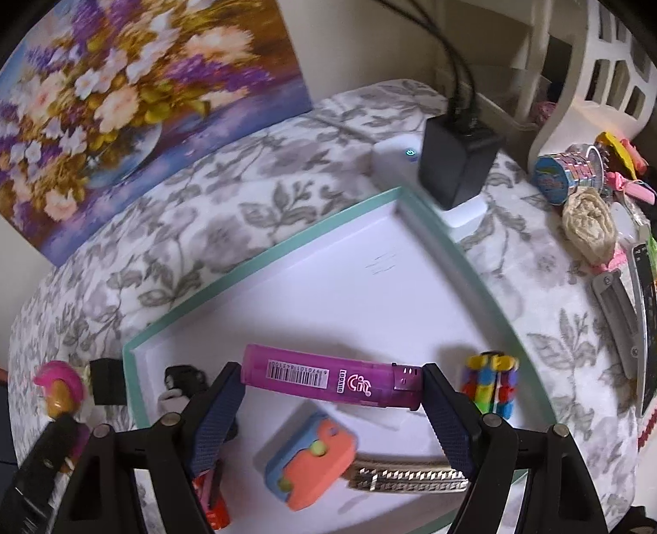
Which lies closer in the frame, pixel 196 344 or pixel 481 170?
pixel 481 170

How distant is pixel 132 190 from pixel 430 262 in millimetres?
420

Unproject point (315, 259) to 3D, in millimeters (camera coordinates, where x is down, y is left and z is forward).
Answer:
(-7, 11, 218)

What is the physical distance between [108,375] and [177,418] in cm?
21.8

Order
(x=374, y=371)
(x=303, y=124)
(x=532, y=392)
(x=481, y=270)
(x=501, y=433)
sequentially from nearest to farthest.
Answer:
1. (x=501, y=433)
2. (x=374, y=371)
3. (x=532, y=392)
4. (x=481, y=270)
5. (x=303, y=124)

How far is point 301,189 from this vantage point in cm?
25.4

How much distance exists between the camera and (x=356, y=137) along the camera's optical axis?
280 mm

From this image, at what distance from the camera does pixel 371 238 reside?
0.218m

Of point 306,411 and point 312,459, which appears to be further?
point 306,411

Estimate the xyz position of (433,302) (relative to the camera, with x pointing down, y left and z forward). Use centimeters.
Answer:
(2.5, -7.8, 18.6)

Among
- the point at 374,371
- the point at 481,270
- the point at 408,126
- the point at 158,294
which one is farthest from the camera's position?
the point at 408,126

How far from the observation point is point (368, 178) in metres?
0.249

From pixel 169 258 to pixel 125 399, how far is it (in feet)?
0.538

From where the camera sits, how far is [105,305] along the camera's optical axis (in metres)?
0.249

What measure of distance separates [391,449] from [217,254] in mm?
226

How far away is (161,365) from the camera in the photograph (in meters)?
0.201

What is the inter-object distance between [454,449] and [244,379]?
0.088 m

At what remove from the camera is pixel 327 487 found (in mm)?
126

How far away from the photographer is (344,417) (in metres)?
0.160

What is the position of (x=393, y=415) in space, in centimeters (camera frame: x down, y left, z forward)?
(8.5, -3.8, 13.3)

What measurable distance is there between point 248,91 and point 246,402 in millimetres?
352

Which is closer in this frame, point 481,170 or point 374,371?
point 374,371

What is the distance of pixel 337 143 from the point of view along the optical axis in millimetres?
283
